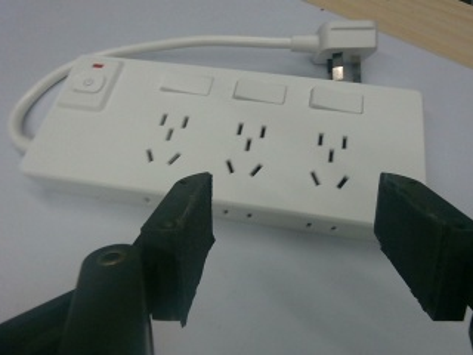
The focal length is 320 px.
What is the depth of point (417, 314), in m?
0.16
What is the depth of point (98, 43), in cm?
24.5
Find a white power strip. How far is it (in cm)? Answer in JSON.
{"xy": [294, 138], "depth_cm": 17.3}
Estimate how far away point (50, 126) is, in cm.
18.1
